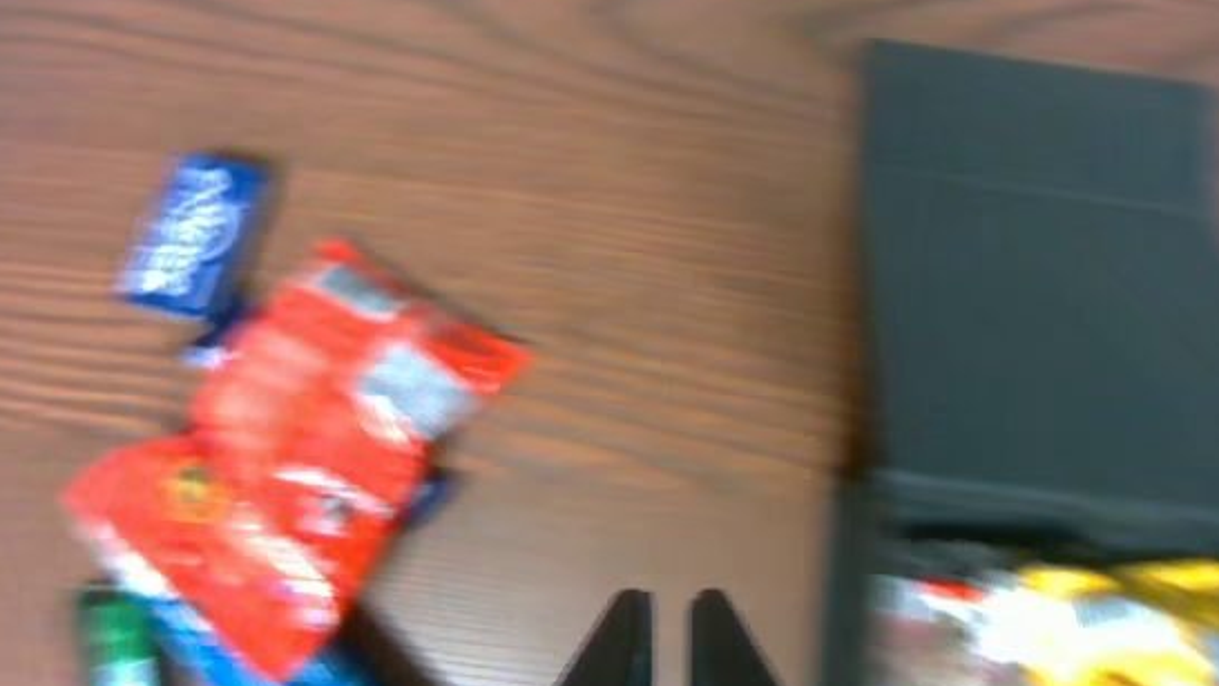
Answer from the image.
Test: the blue packet at (x=181, y=267) width greater than 2 cm? (Y/N)
Y
What's the biggest dimension of the blue packet at (x=181, y=267)? No need to be exact.
About 8 cm
Checking: how far is the blue packet at (x=181, y=267) from my camera right now? No need to be exact.
About 33 cm
